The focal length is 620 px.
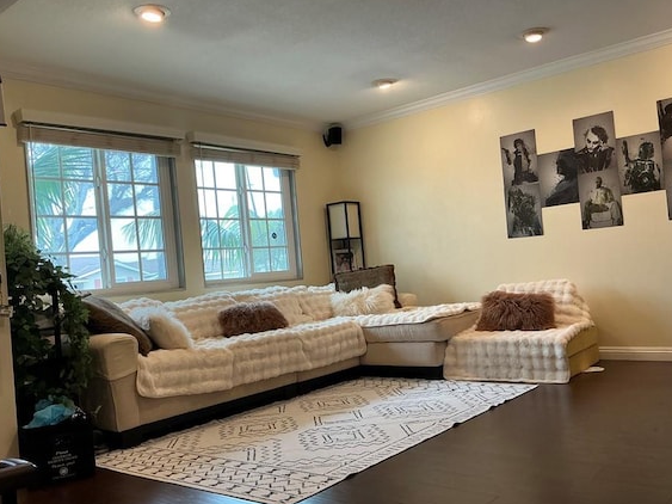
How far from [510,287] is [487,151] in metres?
1.27

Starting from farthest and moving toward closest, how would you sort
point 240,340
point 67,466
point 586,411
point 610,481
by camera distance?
point 240,340, point 586,411, point 67,466, point 610,481

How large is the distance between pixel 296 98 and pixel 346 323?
2.11 meters

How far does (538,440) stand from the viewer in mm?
2920

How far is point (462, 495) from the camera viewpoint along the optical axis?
2292mm

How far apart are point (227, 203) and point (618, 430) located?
3.84 m

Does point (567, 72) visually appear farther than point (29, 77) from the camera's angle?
Yes

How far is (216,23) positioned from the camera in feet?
12.5

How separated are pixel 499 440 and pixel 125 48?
10.9 feet

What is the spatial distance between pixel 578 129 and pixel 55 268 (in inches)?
159

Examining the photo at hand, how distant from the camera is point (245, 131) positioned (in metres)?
5.88

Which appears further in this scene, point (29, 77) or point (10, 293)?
point (29, 77)

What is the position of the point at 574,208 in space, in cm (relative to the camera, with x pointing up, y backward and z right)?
(36, -511, 197)

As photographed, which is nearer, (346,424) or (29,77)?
(346,424)

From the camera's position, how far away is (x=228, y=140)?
18.3 feet

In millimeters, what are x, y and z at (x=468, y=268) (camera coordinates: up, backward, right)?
(-150, -5779, 1233)

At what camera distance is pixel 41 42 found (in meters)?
3.95

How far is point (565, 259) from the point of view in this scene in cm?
518

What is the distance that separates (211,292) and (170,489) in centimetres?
286

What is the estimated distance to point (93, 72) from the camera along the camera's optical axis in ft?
14.9

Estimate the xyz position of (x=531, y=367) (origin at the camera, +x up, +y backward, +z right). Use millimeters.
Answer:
(-797, -4276, 1354)

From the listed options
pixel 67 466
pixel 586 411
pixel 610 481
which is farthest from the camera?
pixel 586 411

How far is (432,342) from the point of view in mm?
4587
